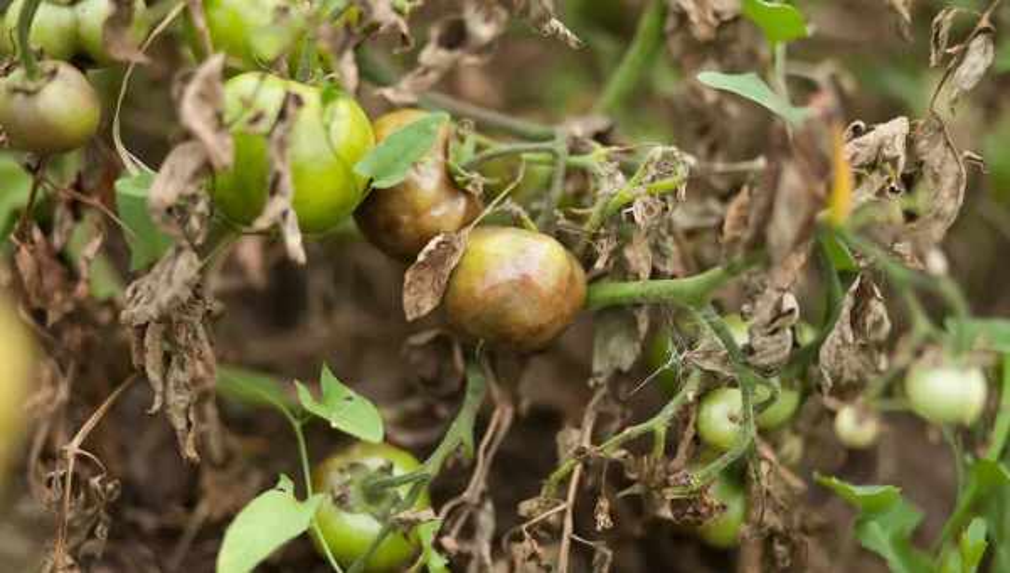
Planning a pinch grasp on the brown blighted tomato near (414, 198): how wide is it? (Unit: meters) Digits only.
=> 0.061
Do you know how wide the tomato fruit near (307, 152) is? (Unit: meters) Digits only.
=> 0.061
What would you say the width of the plant stem near (667, 289) is? (Unit: meters) Digits only.
=> 0.010
